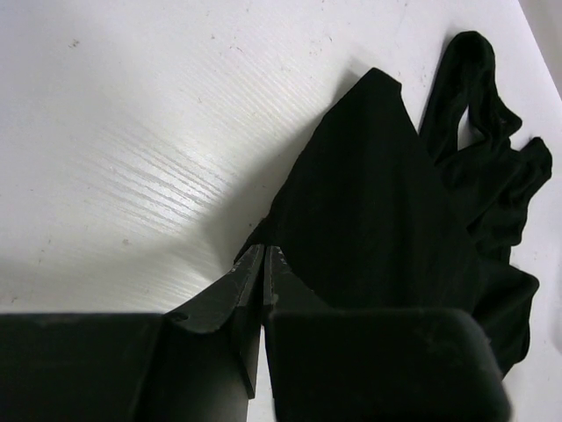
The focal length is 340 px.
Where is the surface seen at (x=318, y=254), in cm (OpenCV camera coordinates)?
(2.7, 2.4, 21.2)

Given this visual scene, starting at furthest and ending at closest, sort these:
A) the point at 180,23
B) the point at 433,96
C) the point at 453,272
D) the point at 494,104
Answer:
the point at 494,104
the point at 433,96
the point at 453,272
the point at 180,23

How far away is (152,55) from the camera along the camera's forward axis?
0.531 feet

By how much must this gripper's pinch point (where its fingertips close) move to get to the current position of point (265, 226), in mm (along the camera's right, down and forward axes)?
(0, -11, 50)

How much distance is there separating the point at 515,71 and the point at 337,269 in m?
0.373

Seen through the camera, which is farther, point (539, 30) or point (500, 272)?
point (539, 30)

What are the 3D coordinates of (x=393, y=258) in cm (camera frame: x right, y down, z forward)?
(8.3, 3.0, 23.8)

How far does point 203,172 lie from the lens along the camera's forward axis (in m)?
0.179

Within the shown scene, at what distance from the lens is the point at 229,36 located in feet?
0.606

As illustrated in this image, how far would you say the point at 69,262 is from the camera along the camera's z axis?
0.145 m

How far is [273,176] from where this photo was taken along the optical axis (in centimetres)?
20.5

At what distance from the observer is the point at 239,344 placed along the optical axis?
7.0cm

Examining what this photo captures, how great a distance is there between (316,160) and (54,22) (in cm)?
14.8

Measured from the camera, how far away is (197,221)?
178mm

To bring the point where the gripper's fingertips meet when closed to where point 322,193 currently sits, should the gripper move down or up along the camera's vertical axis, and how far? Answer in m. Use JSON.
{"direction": "up", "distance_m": 0.030}

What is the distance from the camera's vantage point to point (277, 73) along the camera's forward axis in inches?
8.03

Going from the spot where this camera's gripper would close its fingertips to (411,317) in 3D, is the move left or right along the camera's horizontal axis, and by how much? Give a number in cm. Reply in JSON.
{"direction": "right", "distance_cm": 1.8}

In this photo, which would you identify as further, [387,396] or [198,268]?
[198,268]

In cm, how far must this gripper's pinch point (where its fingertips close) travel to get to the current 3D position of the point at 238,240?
4.6

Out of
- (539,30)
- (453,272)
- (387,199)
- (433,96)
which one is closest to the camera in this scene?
(387,199)

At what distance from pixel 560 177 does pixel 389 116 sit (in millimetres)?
451

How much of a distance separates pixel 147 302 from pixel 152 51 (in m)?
0.120

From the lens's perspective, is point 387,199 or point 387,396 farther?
point 387,199

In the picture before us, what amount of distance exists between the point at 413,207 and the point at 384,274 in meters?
0.057

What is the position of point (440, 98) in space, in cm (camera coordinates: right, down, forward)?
(15.0, -10.5, 30.6)

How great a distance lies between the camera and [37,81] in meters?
0.136

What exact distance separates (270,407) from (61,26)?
225mm
